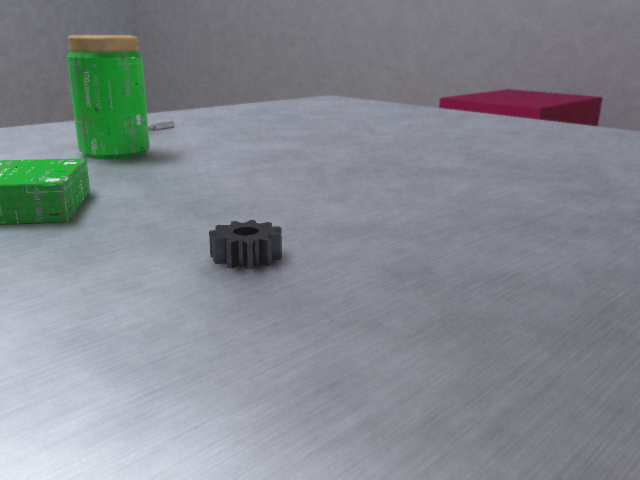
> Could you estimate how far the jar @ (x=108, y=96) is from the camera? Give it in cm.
61 centimeters
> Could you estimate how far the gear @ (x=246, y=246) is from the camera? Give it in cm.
35 centimeters
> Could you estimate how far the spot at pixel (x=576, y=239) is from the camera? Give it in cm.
41 centimeters
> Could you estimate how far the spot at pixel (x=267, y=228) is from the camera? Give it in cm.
37 centimeters
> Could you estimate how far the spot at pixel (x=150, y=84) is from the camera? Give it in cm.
442 centimeters
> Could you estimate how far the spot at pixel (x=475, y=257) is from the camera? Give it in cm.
38 centimeters
